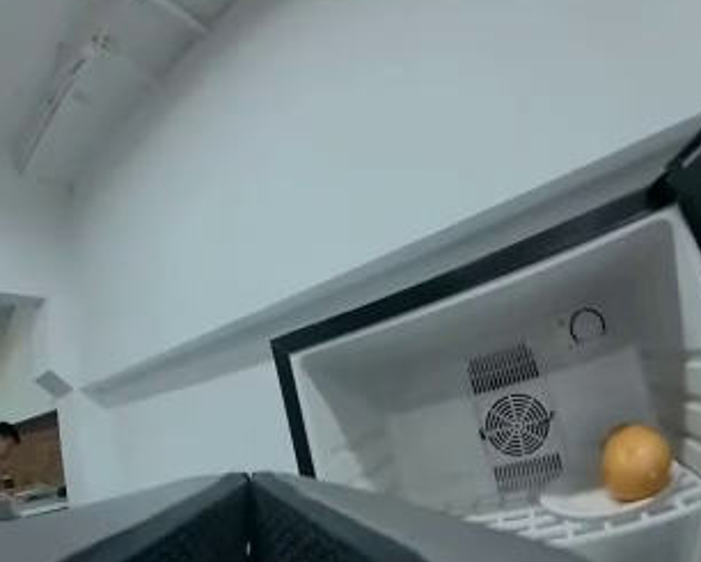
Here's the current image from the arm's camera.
The spot at pixel (115, 471) — depth? 1563 millimetres
Given 2500 millimetres, is the spot at pixel (445, 97) nearer the camera than that? Write 1 for yes and 0 for no. 1
How far away does the spot at pixel (42, 489) sit from the point where this was shot? 1553 millimetres
If I'm looking through this camera, how far away is the spot at pixel (172, 251)? 1423 millimetres
